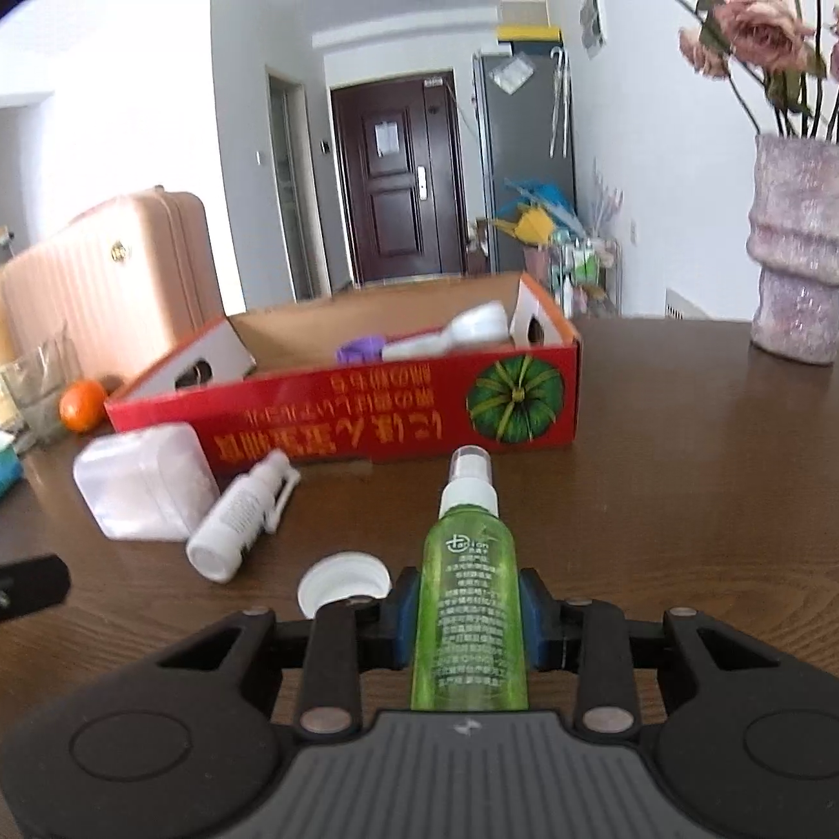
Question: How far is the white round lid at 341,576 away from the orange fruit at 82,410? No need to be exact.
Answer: Approximately 17 inches.

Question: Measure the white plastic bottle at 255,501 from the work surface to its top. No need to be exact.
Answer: It stands 1 inch high.

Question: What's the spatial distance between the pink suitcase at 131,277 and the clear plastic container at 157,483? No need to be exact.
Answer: roughly 13 inches

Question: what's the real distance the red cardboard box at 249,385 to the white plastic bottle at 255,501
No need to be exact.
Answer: 3 inches or so.

